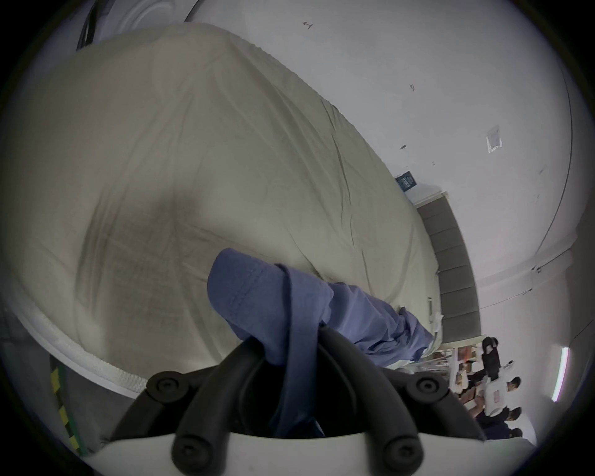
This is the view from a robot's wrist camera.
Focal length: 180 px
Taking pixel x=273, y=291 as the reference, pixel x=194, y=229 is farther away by 3.2 inches.
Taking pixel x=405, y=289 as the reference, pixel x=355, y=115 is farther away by 13.9 inches.
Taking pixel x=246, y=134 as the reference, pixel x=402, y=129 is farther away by 24.3 inches.
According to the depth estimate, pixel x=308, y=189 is 12.0 inches from the camera.
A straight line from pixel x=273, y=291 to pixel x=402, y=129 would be 50.1 inches long.
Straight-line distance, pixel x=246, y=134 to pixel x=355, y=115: 37.3 inches.
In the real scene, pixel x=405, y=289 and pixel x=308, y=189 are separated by 18.8 inches, point to point.
